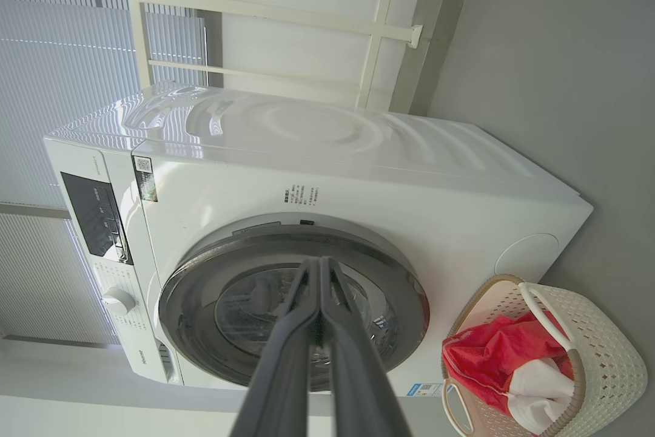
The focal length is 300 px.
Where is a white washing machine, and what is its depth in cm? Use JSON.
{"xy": [225, 182], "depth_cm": 41.0}
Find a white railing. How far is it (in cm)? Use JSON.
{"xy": [373, 28], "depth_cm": 105.2}
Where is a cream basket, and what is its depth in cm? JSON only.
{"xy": [608, 366], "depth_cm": 33.8}
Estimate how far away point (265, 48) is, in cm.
112.0
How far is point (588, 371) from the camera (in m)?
0.33
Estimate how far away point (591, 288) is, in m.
0.46
